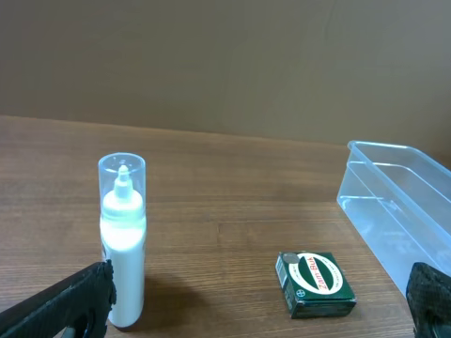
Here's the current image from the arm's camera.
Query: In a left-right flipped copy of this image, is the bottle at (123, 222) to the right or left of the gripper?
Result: right
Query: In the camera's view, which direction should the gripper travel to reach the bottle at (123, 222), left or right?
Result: left
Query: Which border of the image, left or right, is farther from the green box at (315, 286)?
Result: left
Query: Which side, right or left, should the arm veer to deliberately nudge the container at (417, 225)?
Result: right
